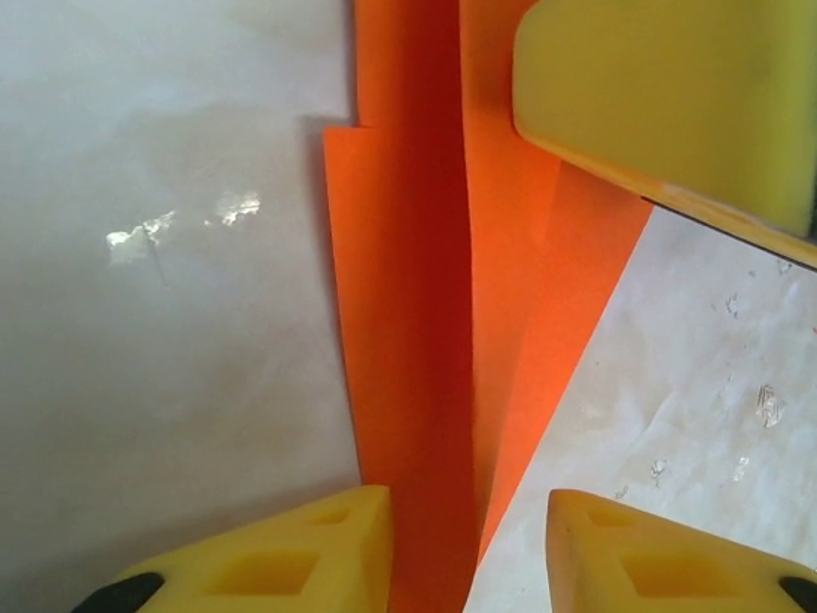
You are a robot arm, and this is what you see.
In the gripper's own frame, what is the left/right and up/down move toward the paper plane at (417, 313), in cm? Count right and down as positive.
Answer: (-0.9, -2.8)
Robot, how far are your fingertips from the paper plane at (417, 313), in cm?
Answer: 3.4
